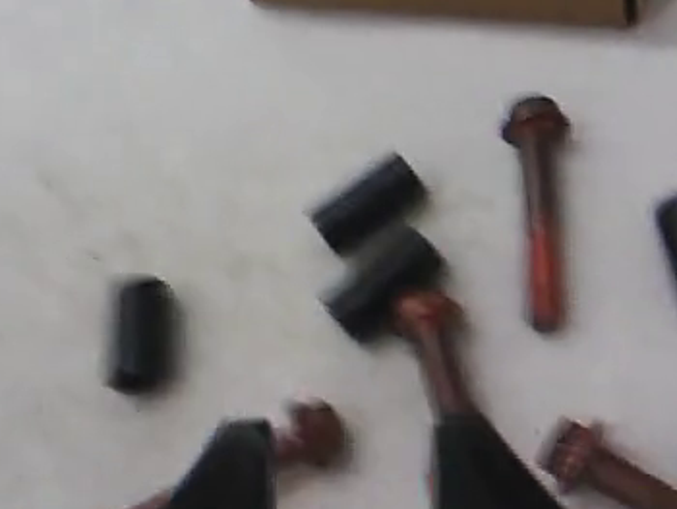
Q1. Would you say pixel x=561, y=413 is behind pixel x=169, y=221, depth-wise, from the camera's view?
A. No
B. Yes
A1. A

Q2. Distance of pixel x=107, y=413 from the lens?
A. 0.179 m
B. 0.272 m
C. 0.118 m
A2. B

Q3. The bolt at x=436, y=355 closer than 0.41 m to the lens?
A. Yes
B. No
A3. A

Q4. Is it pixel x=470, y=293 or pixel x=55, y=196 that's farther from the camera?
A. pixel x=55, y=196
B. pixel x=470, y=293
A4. A

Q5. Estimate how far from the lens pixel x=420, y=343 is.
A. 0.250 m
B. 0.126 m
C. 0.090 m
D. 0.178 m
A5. A

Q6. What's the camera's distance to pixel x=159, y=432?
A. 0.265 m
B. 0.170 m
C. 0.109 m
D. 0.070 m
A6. A

